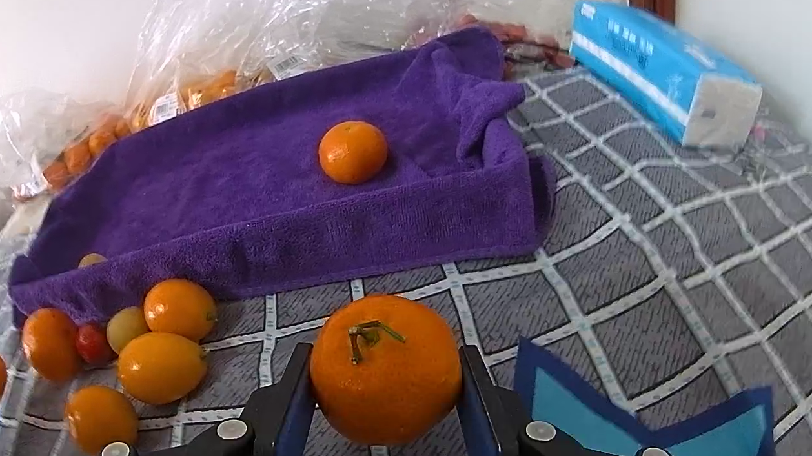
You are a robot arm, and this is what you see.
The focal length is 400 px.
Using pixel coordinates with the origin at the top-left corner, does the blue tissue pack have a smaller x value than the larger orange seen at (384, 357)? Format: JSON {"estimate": "no"}
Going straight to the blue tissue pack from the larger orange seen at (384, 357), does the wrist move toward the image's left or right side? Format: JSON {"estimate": "right"}
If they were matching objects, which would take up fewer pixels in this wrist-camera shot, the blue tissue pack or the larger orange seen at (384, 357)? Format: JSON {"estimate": "the blue tissue pack"}
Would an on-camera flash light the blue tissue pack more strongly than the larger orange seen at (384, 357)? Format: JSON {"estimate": "no"}
